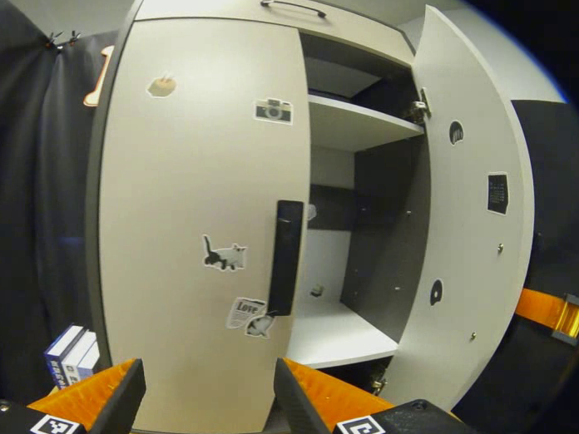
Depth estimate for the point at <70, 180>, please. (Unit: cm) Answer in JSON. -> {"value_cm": 57.6}
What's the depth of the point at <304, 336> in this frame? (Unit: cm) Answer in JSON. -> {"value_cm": 48.3}
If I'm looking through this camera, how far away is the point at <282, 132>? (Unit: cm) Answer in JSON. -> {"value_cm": 31.7}
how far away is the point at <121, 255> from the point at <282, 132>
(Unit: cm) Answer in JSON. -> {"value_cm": 26.0}
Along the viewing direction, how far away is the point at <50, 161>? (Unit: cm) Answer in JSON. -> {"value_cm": 54.8}
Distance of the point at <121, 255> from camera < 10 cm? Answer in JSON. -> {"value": false}
